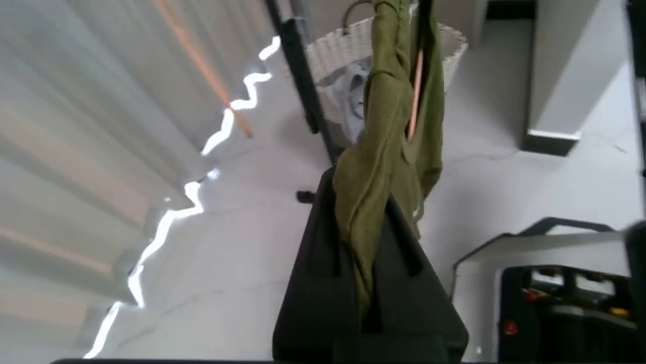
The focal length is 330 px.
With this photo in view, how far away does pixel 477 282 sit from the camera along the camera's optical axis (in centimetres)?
77.1

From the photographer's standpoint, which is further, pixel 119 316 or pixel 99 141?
pixel 119 316

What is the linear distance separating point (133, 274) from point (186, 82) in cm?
76.1

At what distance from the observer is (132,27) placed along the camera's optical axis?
1.01 metres

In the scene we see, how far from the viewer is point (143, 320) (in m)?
1.16

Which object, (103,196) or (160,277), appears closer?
(103,196)

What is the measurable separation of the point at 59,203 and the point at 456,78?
149.8 centimetres

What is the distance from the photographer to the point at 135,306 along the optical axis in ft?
3.85

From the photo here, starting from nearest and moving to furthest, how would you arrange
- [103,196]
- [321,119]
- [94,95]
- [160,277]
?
[321,119]
[94,95]
[103,196]
[160,277]

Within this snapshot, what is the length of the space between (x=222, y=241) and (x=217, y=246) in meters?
0.03

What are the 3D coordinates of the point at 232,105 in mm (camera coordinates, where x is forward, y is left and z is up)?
(1562, 422, 377)

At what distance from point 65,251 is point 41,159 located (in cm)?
30.6

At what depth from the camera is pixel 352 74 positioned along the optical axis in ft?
2.56

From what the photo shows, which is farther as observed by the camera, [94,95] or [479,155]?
[479,155]

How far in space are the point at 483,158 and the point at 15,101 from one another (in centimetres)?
139.6

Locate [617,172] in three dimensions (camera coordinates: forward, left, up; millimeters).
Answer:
(1038, -950, 40)

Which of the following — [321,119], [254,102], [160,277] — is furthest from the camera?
[254,102]

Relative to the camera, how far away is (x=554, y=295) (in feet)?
2.70

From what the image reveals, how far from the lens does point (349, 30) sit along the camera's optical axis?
1.02 meters

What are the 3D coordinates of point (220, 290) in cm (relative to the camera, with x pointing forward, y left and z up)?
(115.5, 35.5, -37.5)

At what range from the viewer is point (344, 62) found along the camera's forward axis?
44.06 inches

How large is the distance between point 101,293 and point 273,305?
56.3 centimetres

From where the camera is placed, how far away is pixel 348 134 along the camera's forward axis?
895 mm
